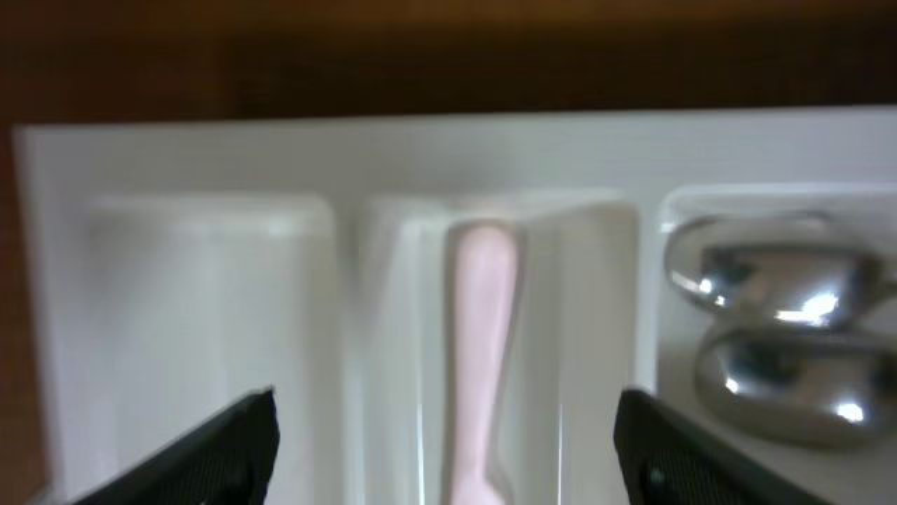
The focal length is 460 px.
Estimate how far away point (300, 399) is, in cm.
18.3
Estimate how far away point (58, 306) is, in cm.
14.0
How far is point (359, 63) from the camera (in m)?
0.174
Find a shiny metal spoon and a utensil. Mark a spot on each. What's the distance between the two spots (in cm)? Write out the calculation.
Shiny metal spoon: pixel (795, 385), depth ≈ 15.9 cm
Utensil: pixel (487, 250), depth ≈ 17.0 cm
Gap across the image ≈ 11.8 cm
Depth gap = 17.0 - 15.9 = 1.1 cm
Total distance = √(gap across the image² + depth gap²) = √(11.8² + 1.1²) = 11.9 cm
